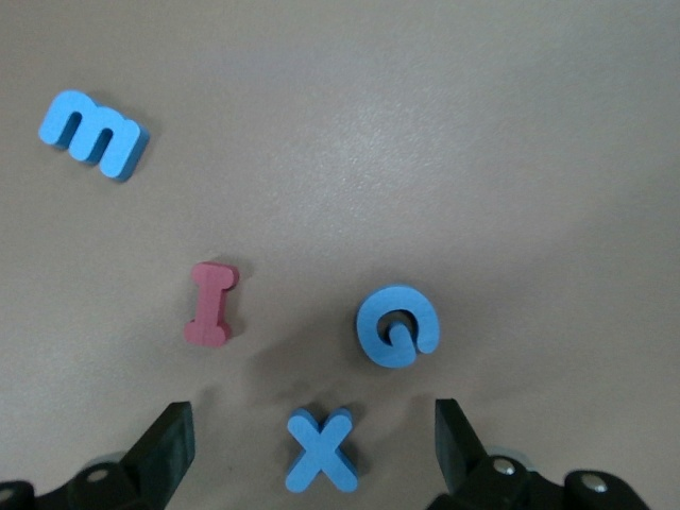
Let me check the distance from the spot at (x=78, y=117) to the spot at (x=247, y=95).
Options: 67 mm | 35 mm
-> 67 mm
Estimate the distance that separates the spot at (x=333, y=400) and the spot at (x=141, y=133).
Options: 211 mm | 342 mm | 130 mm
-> 130 mm
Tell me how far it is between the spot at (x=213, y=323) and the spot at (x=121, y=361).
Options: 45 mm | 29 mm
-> 45 mm
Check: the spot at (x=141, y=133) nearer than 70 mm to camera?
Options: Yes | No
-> No
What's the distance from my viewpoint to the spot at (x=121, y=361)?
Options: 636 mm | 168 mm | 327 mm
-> 168 mm
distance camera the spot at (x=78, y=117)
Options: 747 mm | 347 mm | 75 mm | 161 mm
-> 161 mm
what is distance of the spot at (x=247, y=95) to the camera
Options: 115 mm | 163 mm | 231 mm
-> 163 mm
